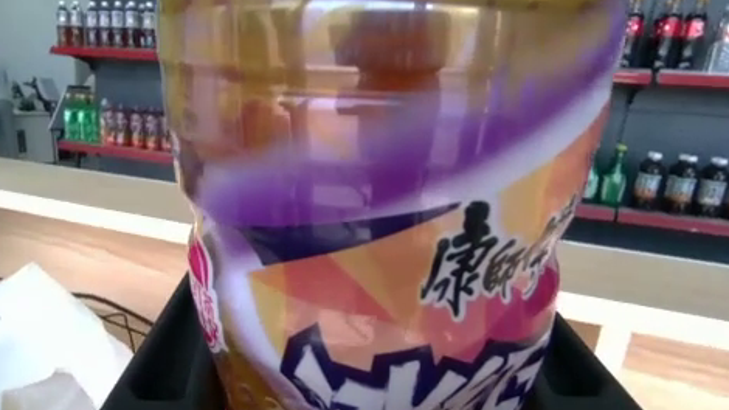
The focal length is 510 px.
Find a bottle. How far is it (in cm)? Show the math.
Pixel: (712, 187)
Endpoints: (707, 217), (718, 157)
Span in pixels = √((718 − 707)² + (217 − 157)²) = 61 px
Physical span ≈ 16.7 cm
Depth = focal length × physical span ÷ span in pixels = 510 × 16.7 ÷ 61 = 139.6 cm
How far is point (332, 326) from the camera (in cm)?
6.8
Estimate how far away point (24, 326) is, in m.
0.363
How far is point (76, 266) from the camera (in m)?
0.616
